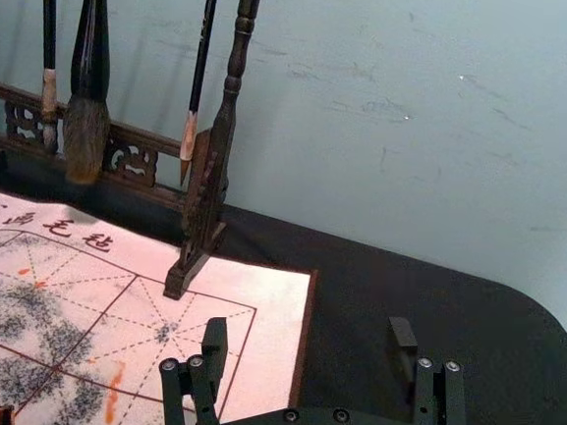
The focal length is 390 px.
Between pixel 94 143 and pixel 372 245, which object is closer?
pixel 94 143

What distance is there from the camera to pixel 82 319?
0.27 meters

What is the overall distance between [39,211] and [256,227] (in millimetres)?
208

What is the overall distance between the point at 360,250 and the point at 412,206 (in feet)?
0.25

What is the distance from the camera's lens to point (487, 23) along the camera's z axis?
35.5 centimetres

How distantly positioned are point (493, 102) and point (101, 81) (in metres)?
0.36

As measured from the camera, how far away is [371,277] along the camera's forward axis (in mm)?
393

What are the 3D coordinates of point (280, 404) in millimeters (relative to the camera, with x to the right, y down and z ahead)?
(-2, 122, 246)

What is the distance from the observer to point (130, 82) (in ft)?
1.39

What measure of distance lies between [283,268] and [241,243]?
0.178ft

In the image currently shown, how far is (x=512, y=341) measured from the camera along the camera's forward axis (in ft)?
1.19

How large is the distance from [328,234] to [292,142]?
0.11 meters

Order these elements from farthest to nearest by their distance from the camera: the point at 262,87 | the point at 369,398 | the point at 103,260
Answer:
1. the point at 262,87
2. the point at 103,260
3. the point at 369,398

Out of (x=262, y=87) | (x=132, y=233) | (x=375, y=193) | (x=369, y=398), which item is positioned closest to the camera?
(x=369, y=398)

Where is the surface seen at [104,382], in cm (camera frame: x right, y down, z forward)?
(-10.6, 10.1, 23.2)

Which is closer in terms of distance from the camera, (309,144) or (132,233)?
(132,233)

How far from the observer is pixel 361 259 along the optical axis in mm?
417

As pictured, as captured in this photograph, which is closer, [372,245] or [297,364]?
[297,364]

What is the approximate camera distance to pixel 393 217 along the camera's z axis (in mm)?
439

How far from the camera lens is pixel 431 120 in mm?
395

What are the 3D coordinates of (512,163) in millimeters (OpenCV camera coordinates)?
(241, -52, 400)

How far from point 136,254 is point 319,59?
25.8 cm

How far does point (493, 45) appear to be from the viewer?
361 millimetres
